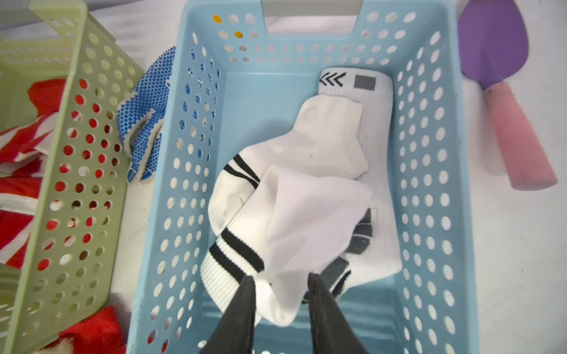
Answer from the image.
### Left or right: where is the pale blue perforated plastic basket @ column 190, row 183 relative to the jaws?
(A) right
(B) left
B

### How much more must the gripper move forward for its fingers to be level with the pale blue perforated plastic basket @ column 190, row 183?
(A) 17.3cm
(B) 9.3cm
B

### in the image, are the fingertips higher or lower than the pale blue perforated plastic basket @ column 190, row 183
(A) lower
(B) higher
A

